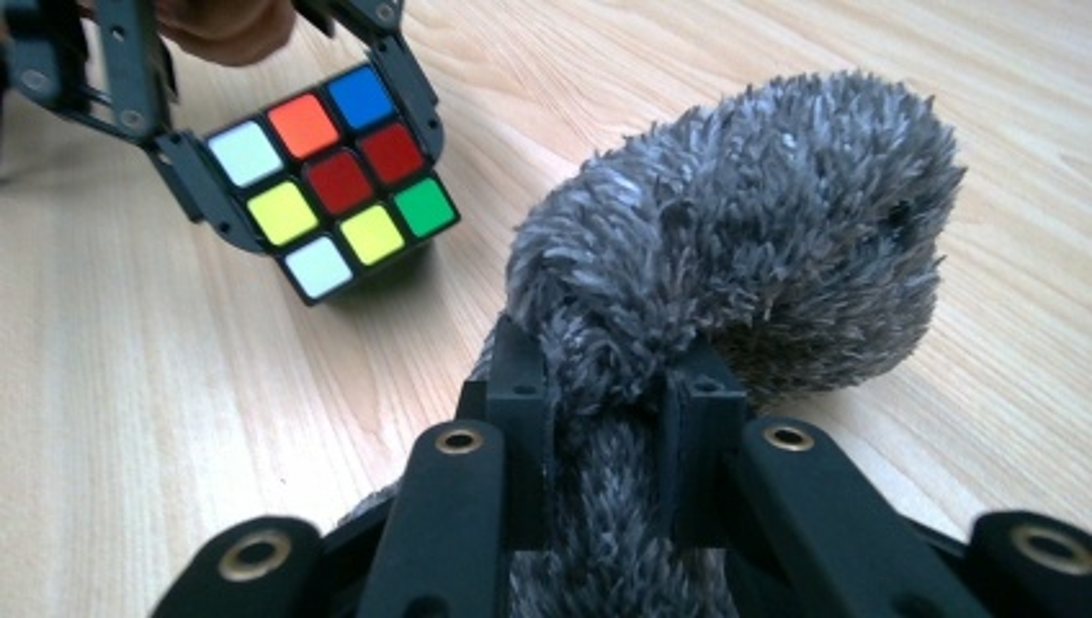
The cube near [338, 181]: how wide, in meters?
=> 0.054
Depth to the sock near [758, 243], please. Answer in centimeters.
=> 8.0
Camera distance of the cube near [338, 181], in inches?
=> 6.6
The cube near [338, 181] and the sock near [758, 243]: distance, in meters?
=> 0.131
